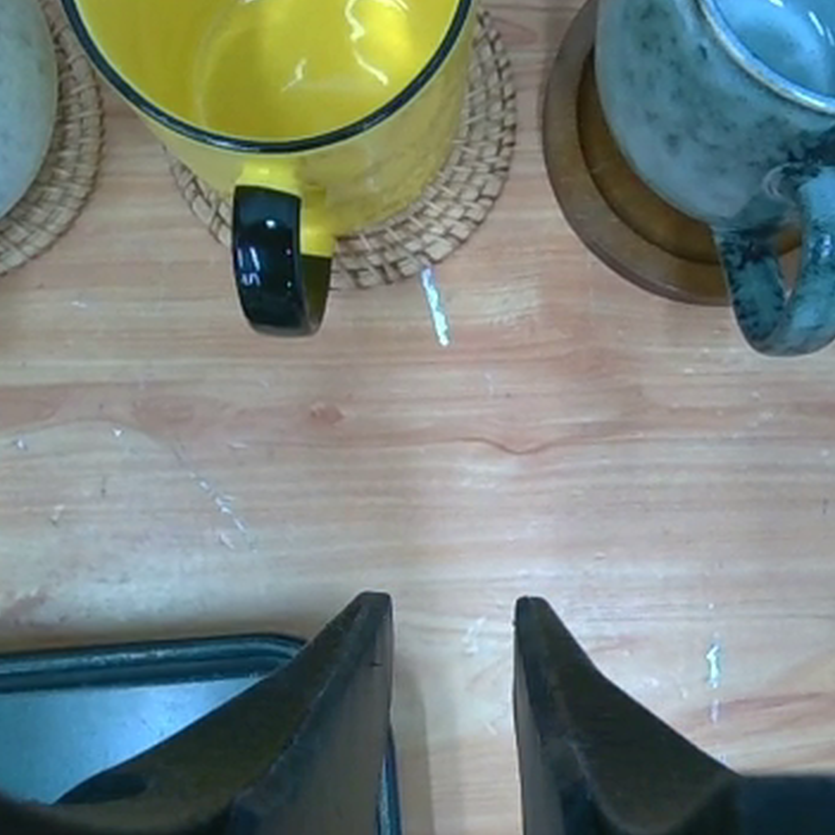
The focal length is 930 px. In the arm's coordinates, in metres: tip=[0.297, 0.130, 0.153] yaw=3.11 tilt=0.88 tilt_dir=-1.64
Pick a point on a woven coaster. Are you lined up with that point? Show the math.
Woven coaster: at (384, 255)
Where the gripper would land if lowered vertically: (447, 571)
Gap right in the picture ~ -0.020 m
Gap up in the picture ~ 0.095 m
Picture right, in the arm's axes = (cos(yaw), sin(yaw)) = (cos(3.11), sin(3.11)) = (-1.000, 0.032)
Picture up, in the arm's axes = (-sin(yaw), cos(yaw)) = (-0.032, -1.000)
Move = gap right * picture right + gap up * picture up = -0.020 * (-1.000, 0.032) + 0.095 * (-0.032, -1.000) = (0.017, -0.096) m
New position = tip + move = (0.297, 0.130) + (0.017, -0.096) = (0.314, 0.034) m
Length of the move = sqrt(0.017**2 + (-0.096)**2) = 0.097 m
Lined up (within 0.02 m)? 0.097 >= 0.02, so no
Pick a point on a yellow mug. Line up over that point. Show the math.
Yellow mug: at (293, 65)
Where the gripper would land if lowered vertically: (447, 571)
Gap right in the picture ~ -0.047 m
Gap up in the picture ~ 0.150 m
Picture right, in the arm's axes = (cos(yaw), sin(yaw)) = (cos(3.11), sin(3.11)) = (-1.000, 0.032)
Picture up, in the arm's axes = (-sin(yaw), cos(yaw)) = (-0.032, -1.000)
Move = gap right * picture right + gap up * picture up = -0.047 * (-1.000, 0.032) + 0.150 * (-0.032, -1.000) = (0.042, -0.152) m
New position = tip + move = (0.297, 0.130) + (0.042, -0.152) = (0.339, -0.022) m
Length of the move = sqrt(0.042**2 + (-0.152)**2) = 0.158 m
Lined up to begin with (within 0.02 m)? 0.158 >= 0.02, so no
